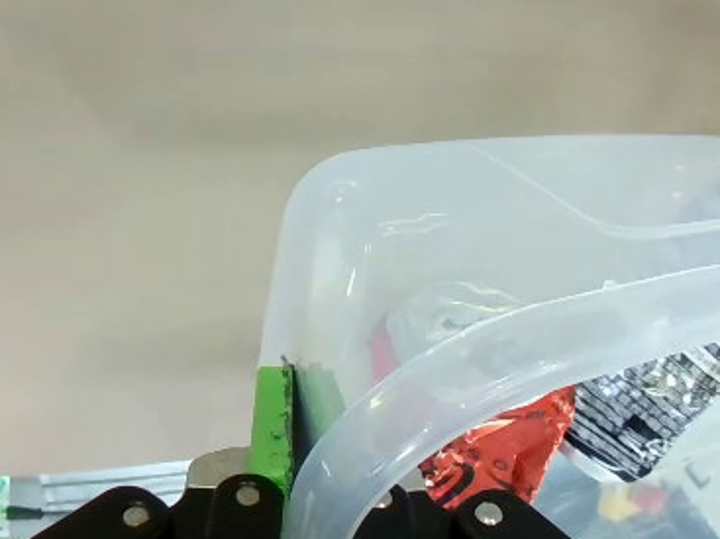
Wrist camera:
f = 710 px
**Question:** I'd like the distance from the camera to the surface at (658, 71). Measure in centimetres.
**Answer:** 37.0 centimetres

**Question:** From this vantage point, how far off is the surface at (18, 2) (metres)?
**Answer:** 0.242 metres

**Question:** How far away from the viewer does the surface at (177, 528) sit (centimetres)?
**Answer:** 10.3 centimetres

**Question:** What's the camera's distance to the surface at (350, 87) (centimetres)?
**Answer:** 31.6 centimetres

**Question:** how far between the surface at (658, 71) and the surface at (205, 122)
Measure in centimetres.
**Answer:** 25.2 centimetres

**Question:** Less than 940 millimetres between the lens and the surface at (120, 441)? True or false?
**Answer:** true

